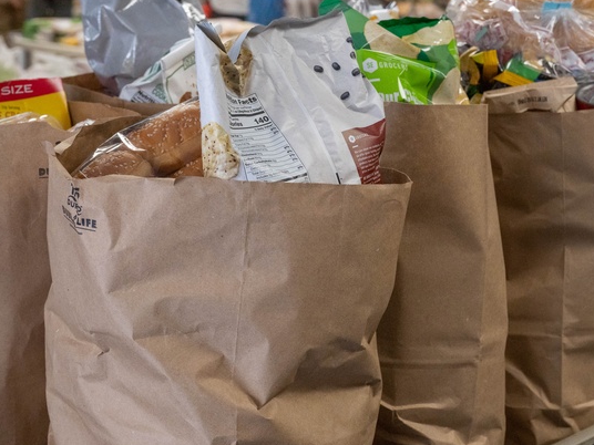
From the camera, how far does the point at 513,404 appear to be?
3.33 feet

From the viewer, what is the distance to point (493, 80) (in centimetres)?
101

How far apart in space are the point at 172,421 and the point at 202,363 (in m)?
0.04

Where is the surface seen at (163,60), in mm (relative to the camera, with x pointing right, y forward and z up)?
(-116, 999, 142)

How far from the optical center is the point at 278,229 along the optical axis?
0.71 meters

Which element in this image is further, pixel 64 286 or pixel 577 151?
pixel 577 151

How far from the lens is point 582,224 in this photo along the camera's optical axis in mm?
987

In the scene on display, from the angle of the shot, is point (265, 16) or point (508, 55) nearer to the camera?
point (508, 55)

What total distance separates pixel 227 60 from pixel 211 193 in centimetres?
10

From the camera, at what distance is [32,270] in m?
0.90

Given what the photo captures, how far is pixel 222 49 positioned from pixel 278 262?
152 millimetres

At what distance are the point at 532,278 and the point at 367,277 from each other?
284mm

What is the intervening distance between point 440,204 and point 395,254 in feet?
0.33

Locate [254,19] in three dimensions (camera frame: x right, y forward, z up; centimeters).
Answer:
(-29, 779, 138)

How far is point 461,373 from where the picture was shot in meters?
0.90

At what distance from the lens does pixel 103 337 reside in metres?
0.77

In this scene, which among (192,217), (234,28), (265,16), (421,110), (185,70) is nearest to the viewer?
(192,217)

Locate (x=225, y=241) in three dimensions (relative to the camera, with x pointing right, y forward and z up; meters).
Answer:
(-0.04, 0.72, -0.01)

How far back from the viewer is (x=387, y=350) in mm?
895

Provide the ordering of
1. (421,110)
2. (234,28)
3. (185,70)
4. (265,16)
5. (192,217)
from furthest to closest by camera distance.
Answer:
(265,16) → (234,28) → (185,70) → (421,110) → (192,217)

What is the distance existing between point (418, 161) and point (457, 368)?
0.54 ft

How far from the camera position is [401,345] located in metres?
0.89
